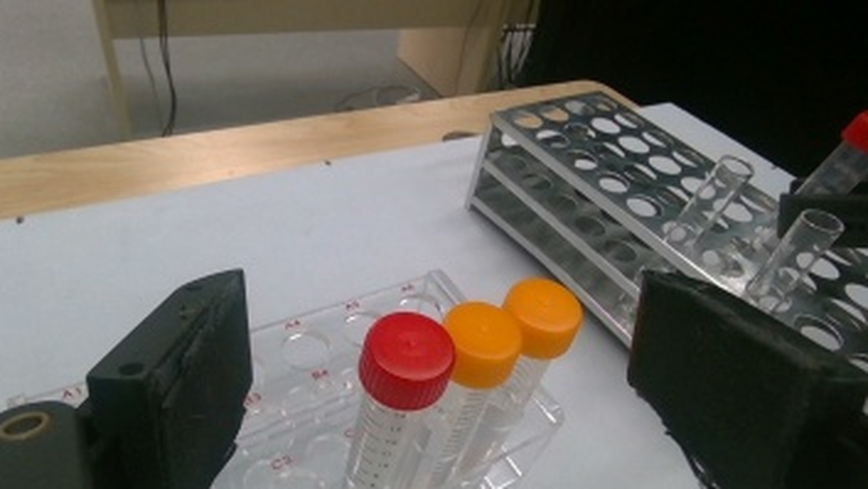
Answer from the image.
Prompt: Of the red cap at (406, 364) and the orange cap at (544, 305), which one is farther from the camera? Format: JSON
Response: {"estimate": "orange cap"}

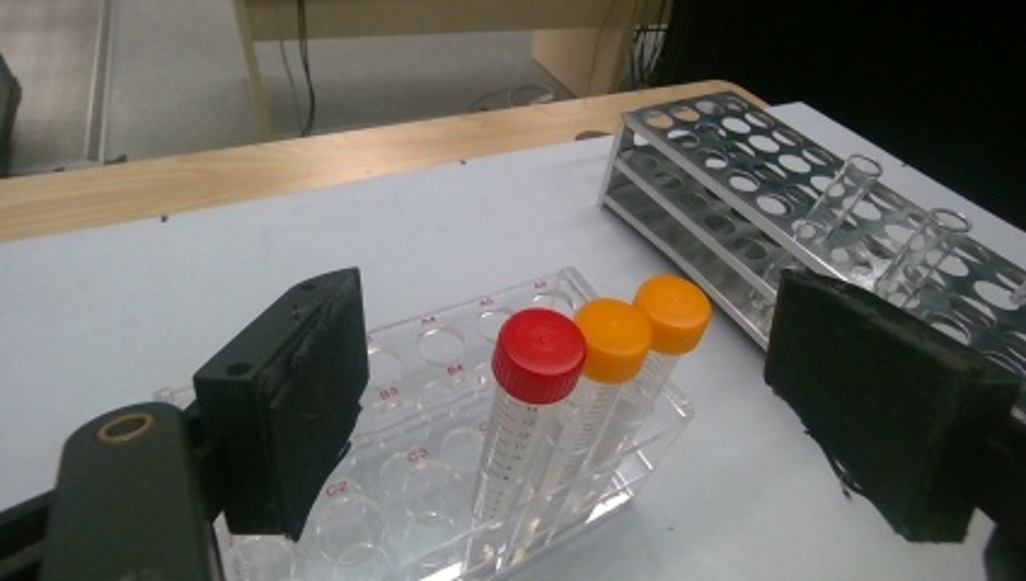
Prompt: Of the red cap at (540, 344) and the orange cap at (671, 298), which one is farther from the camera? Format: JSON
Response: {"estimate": "orange cap"}

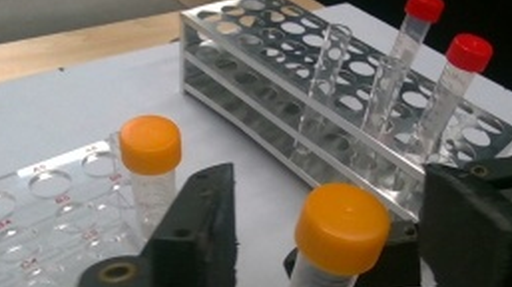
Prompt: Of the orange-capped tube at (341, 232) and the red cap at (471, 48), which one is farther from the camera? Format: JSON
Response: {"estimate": "red cap"}

